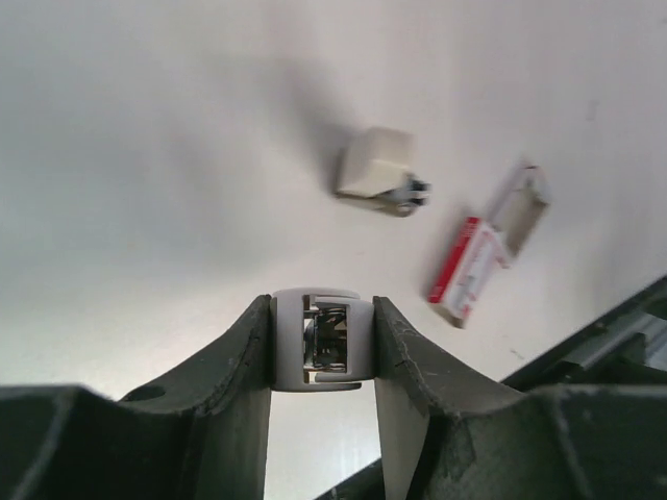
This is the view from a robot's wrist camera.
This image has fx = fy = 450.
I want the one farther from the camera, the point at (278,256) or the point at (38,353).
the point at (278,256)
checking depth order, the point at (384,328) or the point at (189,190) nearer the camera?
the point at (384,328)
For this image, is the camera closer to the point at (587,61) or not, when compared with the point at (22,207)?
no
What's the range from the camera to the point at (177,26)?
7.1 inches
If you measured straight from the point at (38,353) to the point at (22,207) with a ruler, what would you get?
2.1 inches
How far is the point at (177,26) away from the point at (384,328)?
5.8 inches
